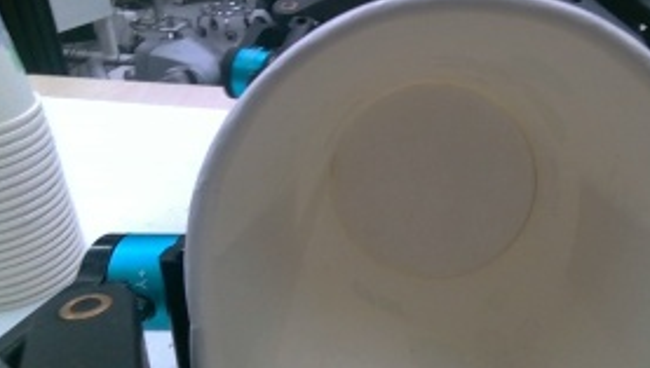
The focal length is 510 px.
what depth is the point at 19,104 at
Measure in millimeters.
Approx. 264 millimeters
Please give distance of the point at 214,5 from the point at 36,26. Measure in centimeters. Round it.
Approx. 193 centimeters
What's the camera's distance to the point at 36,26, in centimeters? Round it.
Approx. 163 centimeters
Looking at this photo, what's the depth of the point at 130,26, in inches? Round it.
Approx. 109 inches
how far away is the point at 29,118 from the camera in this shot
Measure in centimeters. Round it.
Approx. 27 centimeters
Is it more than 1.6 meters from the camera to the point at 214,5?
Yes
